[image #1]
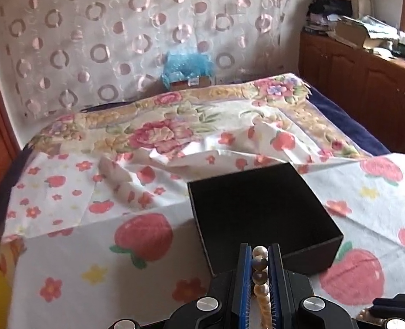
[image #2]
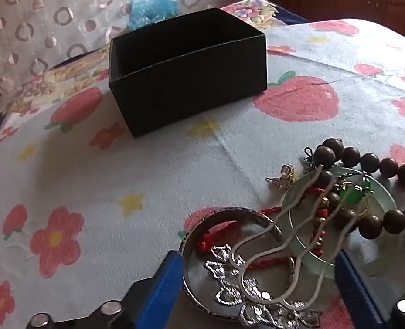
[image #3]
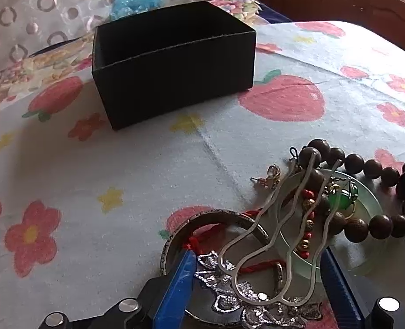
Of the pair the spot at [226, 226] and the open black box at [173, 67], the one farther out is the open black box at [173, 67].
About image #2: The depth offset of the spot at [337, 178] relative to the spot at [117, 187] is -0.050 meters.
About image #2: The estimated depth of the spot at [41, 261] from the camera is 0.161 meters.
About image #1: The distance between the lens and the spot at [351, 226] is 0.291 meters.
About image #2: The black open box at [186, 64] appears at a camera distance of 0.194 meters.
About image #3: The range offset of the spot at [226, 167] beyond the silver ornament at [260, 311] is 0.077 meters.
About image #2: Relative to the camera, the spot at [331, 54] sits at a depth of 0.275 meters.
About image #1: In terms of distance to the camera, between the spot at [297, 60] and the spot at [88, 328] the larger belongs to the spot at [297, 60].
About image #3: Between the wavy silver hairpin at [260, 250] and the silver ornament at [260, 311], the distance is 0.032 meters.
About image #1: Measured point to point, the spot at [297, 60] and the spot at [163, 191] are 1.907 meters apart.
